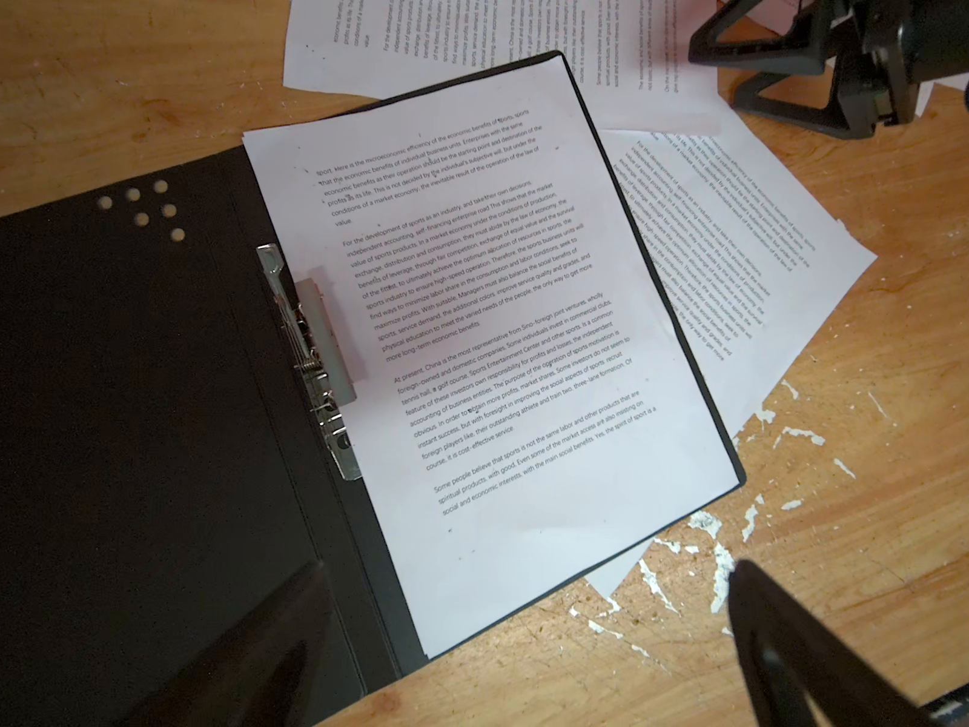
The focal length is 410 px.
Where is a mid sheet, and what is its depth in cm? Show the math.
Location: (446, 210)
Edges: (417, 96), (584, 570)
Apparent size = √((584 − 417)² + (570 − 96)²) = 503 px
Real size ≈ 30.2 cm
Depth = focal length × real size / apparent size = 410 × 30.2 / 503 = 24.6 cm
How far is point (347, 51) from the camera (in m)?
0.269
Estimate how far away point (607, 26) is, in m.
0.298
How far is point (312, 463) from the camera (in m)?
0.234
